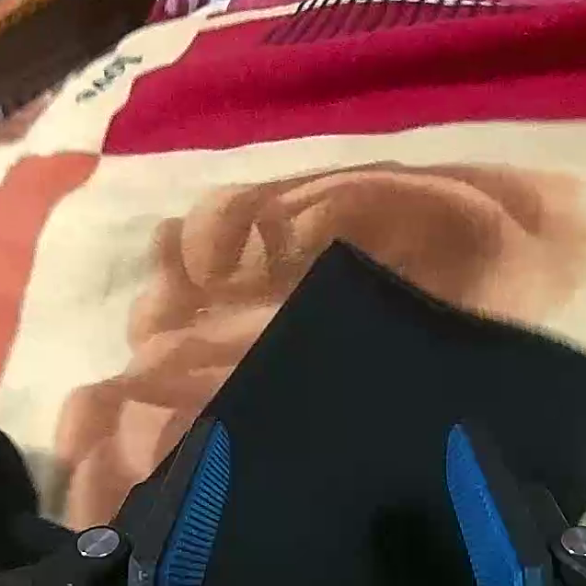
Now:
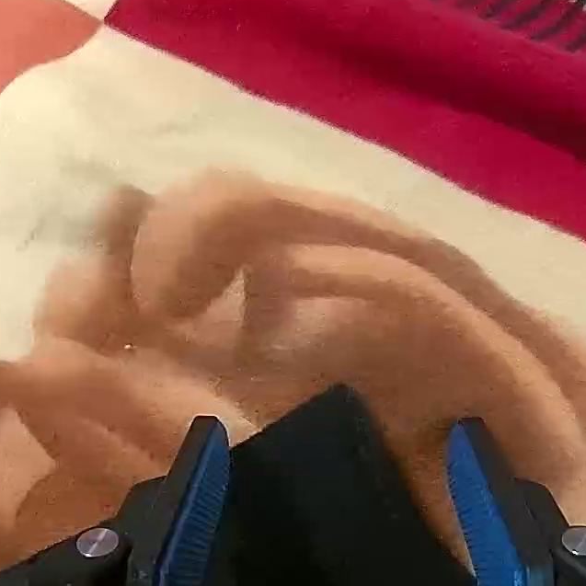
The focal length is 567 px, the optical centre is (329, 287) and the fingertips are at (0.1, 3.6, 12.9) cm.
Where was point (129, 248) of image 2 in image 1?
[179, 255]
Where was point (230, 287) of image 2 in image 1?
[250, 236]
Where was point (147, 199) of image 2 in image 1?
[180, 220]
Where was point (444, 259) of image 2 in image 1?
[374, 166]
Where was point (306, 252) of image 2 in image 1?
[288, 194]
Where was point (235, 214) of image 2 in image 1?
[238, 199]
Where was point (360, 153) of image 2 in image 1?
[300, 146]
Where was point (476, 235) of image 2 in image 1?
[389, 150]
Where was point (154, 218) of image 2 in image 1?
[188, 227]
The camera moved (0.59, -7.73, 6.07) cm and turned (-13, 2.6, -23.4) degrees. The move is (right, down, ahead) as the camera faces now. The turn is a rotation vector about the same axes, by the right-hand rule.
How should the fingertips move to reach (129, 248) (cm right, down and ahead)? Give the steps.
In image 1: (179, 255)
Lens distortion: small
With the camera's turn undone = (179, 255) rotated by (13, -2.6, 23.4) degrees = (197, 57)
Disparity in y = 57 − 248 = -191 px
Pixels from centre = 57 − 287 = -230 px
Depth = (focal length × move down − pixels from centre × move ahead) / disparity = (567 × (-7.73) − (-230) × 6.07) / (-191) = (-4382.91 − (-1396.1)) / (-191) = -2986.81 / (-191) = 15.6 cm
Right of the camera ≈ -5.8 cm
Down from the camera ≈ -1.1 cm
From the fingertips = (right, down, depth) − fingertips = (-5.8, -1.1, 15.6) − (0.1, 3.6, 12.9) = (-5.9, -4.7, 2.7) cm
Between the fingers? no
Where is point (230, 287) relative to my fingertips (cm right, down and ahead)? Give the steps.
In image 1: (250, 236)
Lens distortion: small
With the camera's turn undone = (250, 236) rotated by (13, -2.6, 23.4) degrees = (275, 69)
Disparity in y = 69 − 287 = -218 px
Pixels from centre = 69 − 287 = -218 px
Depth = (focal length × move down − pixels from centre × move ahead) / disparity = (567 × (-7.73) − (-218) × 6.07) / (-218) = (-4382.91 − (-1323.26)) / (-218) = -3059.65 / (-218) = 14.0 cm
Right of the camera = (x − centre x) × depth / focal length = (230 − 329) × 14.0 / 567 = -2.4 cm
Down from the camera = (y − centre y) × depth / focal length = (287 − 287) × 14.0 / 567 = 0.0 cm
From the fingertips = (right, down, depth) − fingertips = (-2.4, 0.0, 14.0) − (0.1, 3.6, 12.9) = (-2.5, -3.6, 1.1) cm
Between the fingers? no
